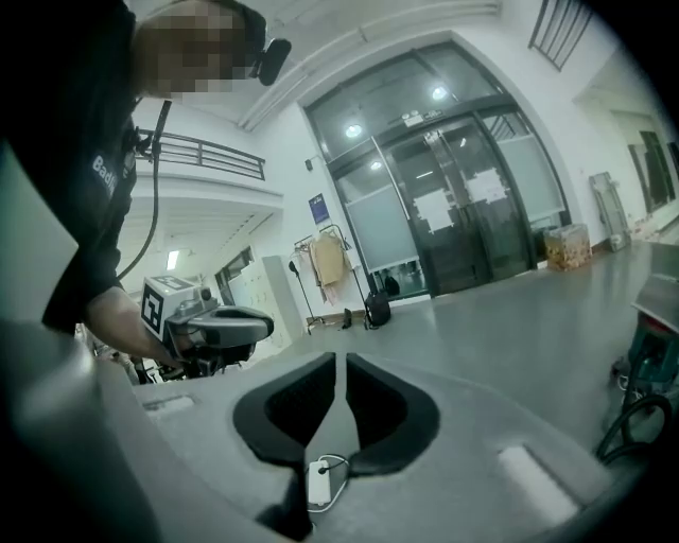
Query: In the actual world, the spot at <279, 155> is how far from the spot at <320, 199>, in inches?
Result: About 53.6 inches.
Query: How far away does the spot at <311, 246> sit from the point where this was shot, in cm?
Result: About 212.7 centimetres.
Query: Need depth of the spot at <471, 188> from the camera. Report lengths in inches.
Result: About 62.8 inches.
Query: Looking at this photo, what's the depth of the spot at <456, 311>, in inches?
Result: About 58.5 inches.
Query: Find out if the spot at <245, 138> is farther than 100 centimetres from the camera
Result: Yes.
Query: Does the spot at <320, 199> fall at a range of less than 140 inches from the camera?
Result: Yes.
